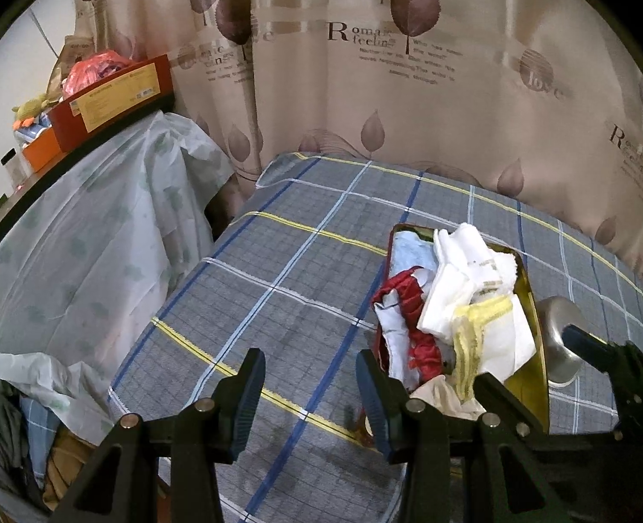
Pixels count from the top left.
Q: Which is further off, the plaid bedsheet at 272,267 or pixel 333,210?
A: pixel 333,210
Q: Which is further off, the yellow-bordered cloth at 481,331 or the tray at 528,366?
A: the tray
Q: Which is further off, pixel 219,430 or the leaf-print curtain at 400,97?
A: the leaf-print curtain at 400,97
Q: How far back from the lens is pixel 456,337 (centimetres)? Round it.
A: 17 cm
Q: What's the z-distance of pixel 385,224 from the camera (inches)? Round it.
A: 15 in
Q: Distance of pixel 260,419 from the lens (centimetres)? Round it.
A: 20 cm
